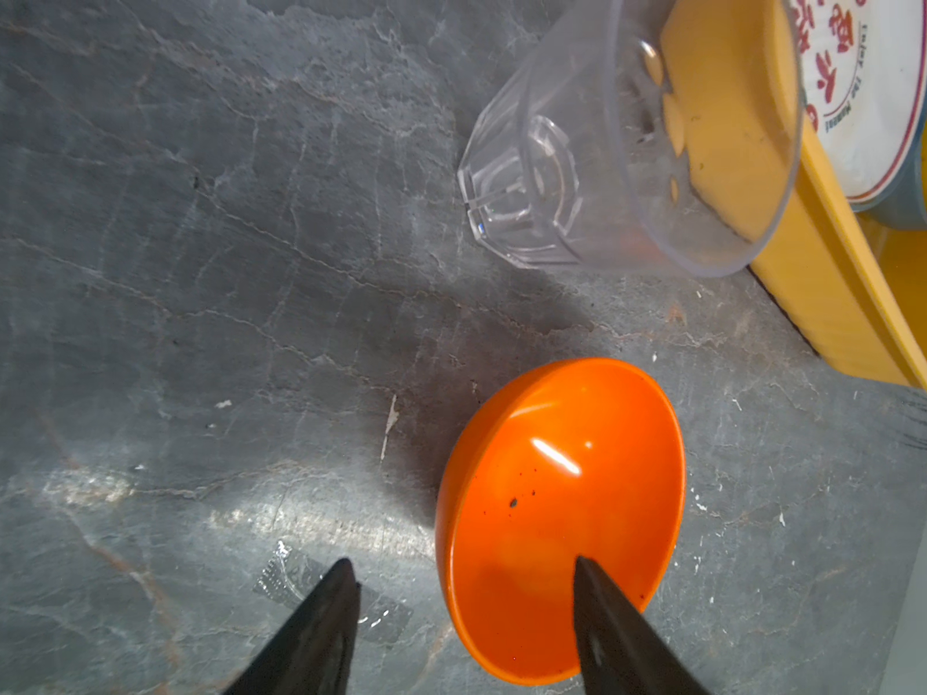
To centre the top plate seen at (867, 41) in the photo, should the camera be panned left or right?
right
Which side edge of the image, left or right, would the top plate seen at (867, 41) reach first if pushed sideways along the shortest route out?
right
